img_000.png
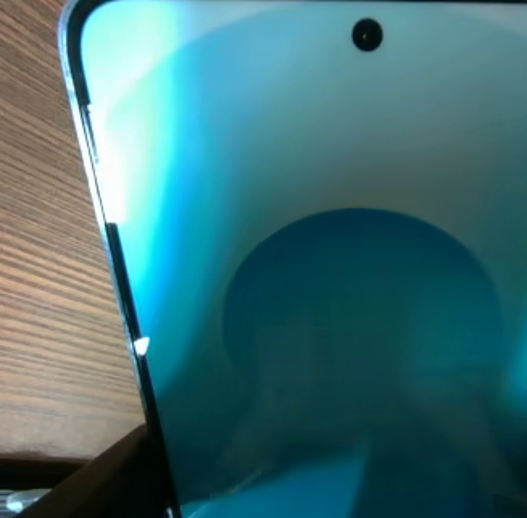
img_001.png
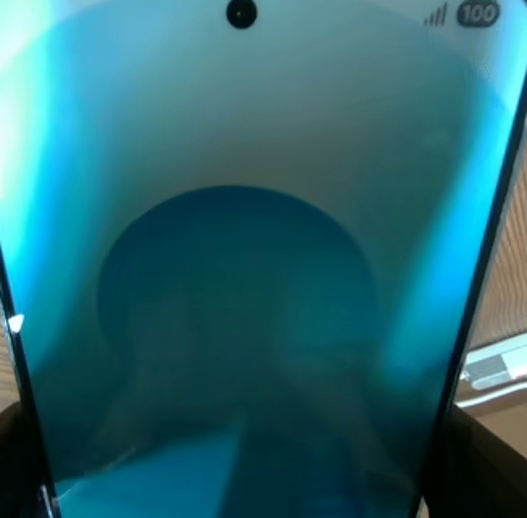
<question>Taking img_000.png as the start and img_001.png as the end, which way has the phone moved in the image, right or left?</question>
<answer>left</answer>
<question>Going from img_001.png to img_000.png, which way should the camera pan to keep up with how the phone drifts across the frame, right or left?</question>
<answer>right</answer>
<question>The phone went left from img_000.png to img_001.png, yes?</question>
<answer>yes</answer>
